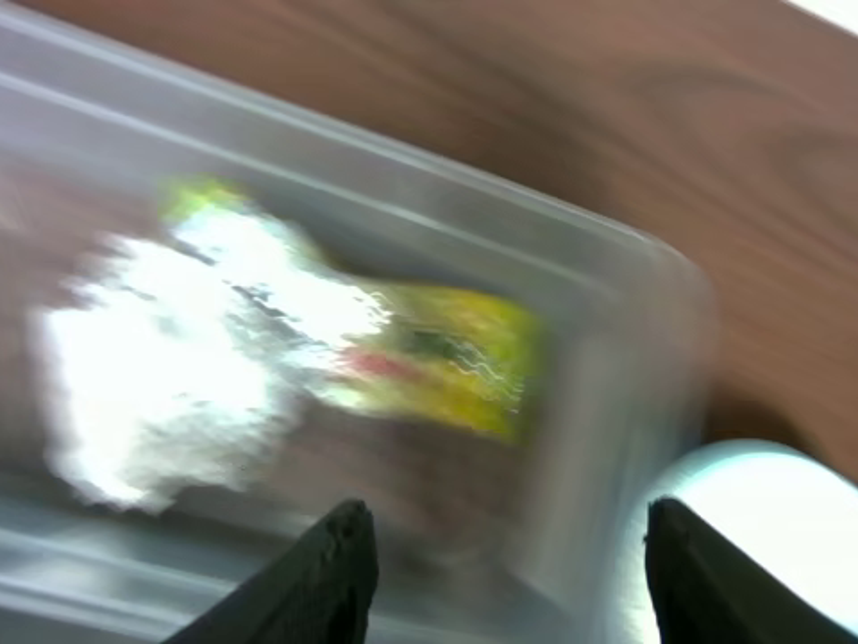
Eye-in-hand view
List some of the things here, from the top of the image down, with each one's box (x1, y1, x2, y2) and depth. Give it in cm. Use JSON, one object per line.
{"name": "yellow snack wrapper", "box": [164, 181, 540, 440], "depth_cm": 22.3}
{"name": "white plastic packet", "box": [36, 236, 299, 512], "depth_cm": 19.1}

